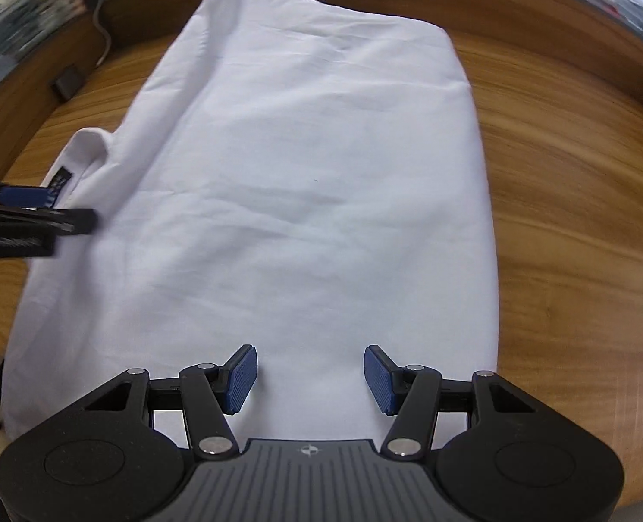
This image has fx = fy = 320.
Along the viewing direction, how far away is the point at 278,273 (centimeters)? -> Roughly 16.9 centimeters.
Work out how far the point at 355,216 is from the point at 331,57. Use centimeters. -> Roughly 17.2 centimeters.
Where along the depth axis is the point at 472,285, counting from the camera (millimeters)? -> Roughly 158 millimeters.
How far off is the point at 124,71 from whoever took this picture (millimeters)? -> Roughly 362 millimeters.
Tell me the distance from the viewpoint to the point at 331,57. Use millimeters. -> Roughly 250 millimeters.
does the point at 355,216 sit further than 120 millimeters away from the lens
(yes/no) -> Yes.
